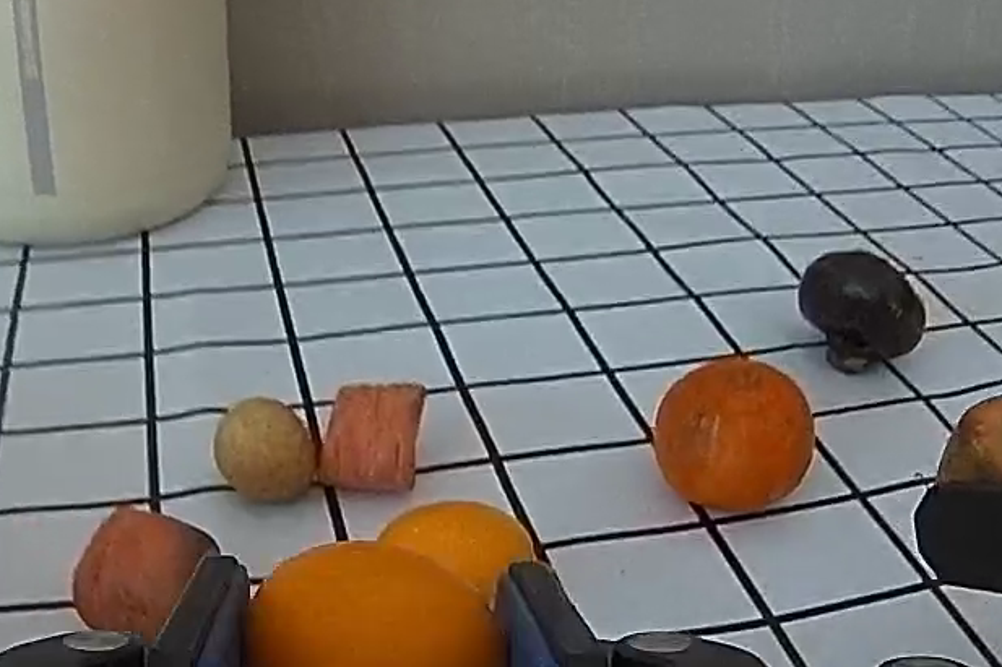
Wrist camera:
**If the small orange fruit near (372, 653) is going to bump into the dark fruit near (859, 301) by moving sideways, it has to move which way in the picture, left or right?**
right

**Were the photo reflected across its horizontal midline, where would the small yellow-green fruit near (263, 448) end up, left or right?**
left

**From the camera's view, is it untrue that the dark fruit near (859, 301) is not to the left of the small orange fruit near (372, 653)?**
no

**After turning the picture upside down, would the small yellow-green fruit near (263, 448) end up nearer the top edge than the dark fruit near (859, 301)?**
yes

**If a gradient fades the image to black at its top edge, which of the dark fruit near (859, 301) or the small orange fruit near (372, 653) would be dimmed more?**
the dark fruit

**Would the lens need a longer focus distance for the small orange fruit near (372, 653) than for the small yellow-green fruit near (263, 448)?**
no

